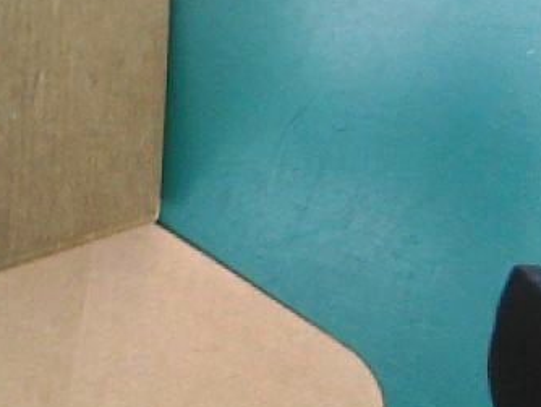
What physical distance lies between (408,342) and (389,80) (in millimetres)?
75

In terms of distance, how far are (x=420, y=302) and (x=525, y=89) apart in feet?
0.217

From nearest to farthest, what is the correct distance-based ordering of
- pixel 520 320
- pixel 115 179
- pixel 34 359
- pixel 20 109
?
pixel 520 320 < pixel 20 109 < pixel 115 179 < pixel 34 359

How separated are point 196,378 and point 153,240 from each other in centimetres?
4.5

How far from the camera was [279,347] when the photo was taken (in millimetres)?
252

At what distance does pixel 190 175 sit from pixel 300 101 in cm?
4.2

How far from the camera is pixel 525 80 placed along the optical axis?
22.0 cm

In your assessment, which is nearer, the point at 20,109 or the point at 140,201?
the point at 20,109

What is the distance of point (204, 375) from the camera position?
0.260 meters

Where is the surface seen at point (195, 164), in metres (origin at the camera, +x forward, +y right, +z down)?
(0.247, -0.023, -0.012)

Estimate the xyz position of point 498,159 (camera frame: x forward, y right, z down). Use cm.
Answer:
(22.6, 6.1, -1.2)

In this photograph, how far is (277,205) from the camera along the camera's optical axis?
243 mm

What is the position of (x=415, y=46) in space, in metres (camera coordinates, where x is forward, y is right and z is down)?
(0.225, 0.040, -0.044)

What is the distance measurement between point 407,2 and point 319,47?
2.7 cm

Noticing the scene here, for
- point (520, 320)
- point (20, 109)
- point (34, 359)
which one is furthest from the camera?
point (34, 359)

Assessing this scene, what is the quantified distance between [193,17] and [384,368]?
0.118 m

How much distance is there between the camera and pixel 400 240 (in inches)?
9.31

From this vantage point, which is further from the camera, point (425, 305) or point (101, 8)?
point (425, 305)

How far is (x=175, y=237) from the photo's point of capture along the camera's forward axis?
25.4cm

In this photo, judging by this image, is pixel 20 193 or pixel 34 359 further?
pixel 34 359

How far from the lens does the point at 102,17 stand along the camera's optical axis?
192mm

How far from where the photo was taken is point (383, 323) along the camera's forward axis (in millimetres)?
243

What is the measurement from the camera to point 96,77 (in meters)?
0.192
